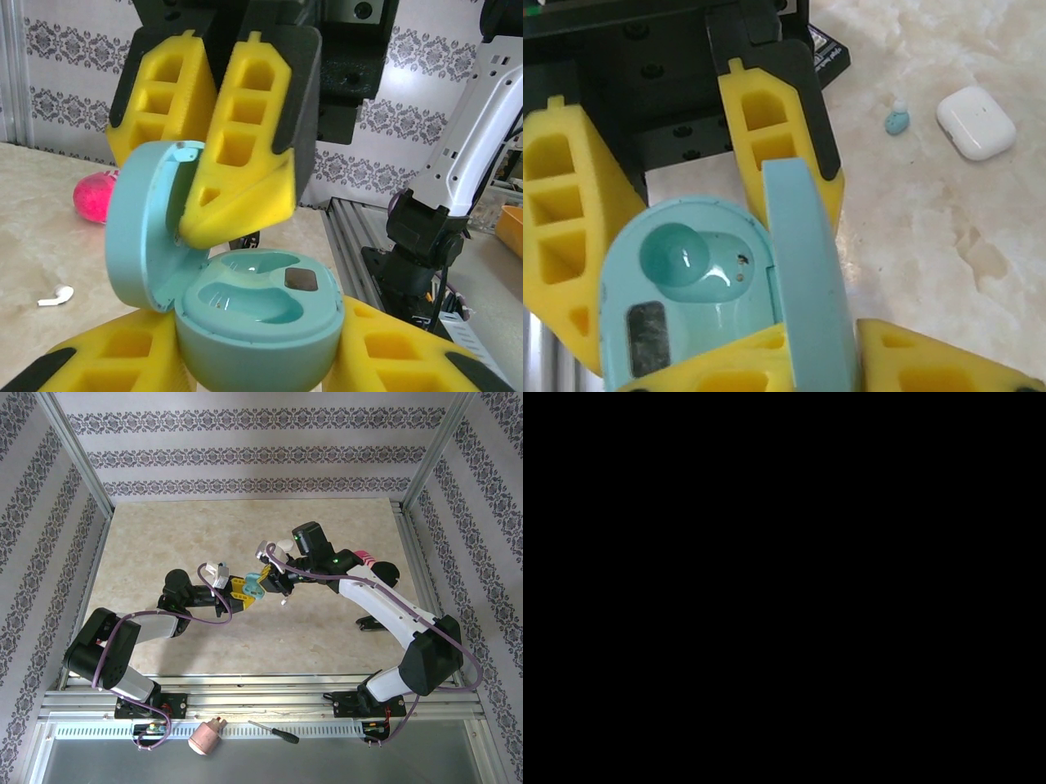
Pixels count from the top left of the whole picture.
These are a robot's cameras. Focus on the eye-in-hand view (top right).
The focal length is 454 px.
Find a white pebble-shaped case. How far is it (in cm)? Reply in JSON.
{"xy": [976, 121], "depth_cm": 33.9}
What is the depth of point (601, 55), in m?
0.122
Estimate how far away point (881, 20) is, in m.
0.427
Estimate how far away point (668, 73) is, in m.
0.135
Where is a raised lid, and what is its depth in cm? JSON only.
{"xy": [808, 283], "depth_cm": 6.6}
